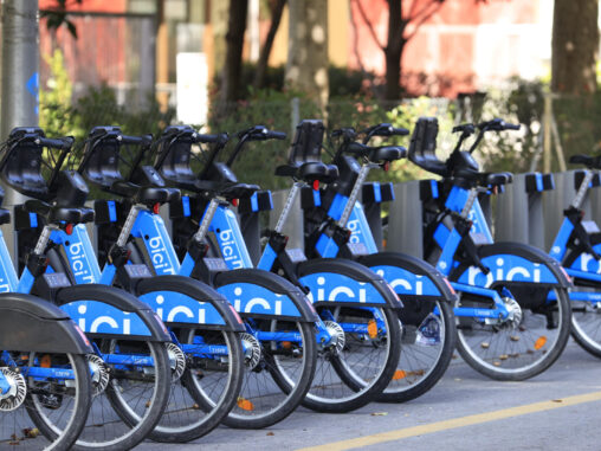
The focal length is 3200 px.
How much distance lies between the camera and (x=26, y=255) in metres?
14.1

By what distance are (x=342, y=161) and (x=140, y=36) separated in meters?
48.1

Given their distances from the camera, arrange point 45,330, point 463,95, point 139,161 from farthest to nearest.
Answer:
point 463,95 > point 139,161 > point 45,330

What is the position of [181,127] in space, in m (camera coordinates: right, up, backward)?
(-0.57, 0.47, -15.26)

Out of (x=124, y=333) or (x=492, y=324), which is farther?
(x=492, y=324)

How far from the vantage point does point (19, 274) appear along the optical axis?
14785mm

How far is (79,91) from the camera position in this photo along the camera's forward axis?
57057mm

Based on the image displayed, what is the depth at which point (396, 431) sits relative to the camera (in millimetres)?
14607

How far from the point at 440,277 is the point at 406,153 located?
5.43ft

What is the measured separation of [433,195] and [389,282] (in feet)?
6.72

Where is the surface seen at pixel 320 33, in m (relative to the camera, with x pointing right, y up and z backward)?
(0.19, 1.87, -31.24)

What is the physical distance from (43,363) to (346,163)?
4.28m

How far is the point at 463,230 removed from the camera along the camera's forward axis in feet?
58.4

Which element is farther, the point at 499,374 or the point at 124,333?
the point at 499,374

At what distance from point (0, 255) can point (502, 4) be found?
212 feet

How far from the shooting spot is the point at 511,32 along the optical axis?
77.6 metres

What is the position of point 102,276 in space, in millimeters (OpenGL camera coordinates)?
(-895, -230, -14421)

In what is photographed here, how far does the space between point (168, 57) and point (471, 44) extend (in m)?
7.55

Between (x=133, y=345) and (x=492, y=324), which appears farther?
(x=492, y=324)

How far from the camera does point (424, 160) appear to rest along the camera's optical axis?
1832cm

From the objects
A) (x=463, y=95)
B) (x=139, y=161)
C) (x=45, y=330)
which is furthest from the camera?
(x=463, y=95)

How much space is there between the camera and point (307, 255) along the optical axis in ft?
55.3

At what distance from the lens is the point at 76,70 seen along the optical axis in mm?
61647
